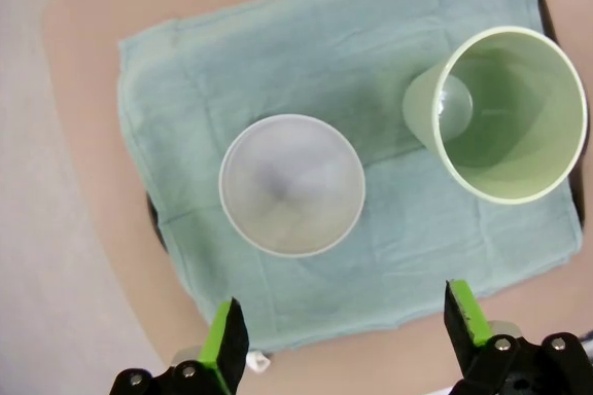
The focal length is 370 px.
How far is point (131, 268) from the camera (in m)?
0.347
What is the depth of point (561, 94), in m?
0.175
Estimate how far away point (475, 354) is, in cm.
8.8
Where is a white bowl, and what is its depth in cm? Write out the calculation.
Position in the image: (290, 176)
Edges: (219, 185), (364, 185)
Size in the image = 364 - 219 = 145 px
Real size ~ 11.8 cm
Distance from the camera = focal length * real size / size in the image = 370 * 11.8 / 145 = 30.1 cm
